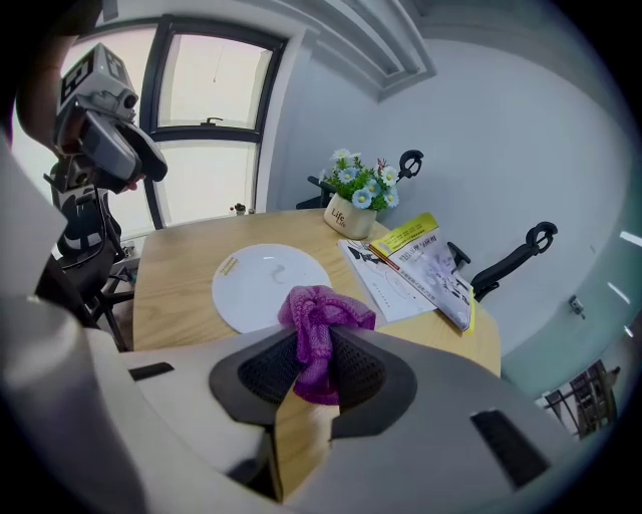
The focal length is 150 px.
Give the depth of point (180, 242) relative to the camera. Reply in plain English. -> Point (180, 242) appears at a camera distance of 0.209 metres.
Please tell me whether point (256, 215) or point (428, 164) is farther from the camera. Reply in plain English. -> Of the pair point (256, 215) and point (428, 164), the one farther out is point (428, 164).
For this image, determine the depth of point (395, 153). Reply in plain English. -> Point (395, 153) lies at roughly 1.209 metres from the camera.
